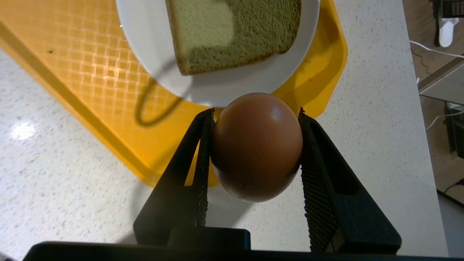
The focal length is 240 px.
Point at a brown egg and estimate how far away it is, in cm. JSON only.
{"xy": [256, 134], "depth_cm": 9.1}
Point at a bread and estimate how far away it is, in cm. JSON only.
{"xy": [231, 33], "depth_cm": 23.0}
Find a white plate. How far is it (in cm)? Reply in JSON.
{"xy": [210, 89], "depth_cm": 25.6}
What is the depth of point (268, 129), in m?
0.091
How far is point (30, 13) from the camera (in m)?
0.207
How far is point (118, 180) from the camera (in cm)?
28.9
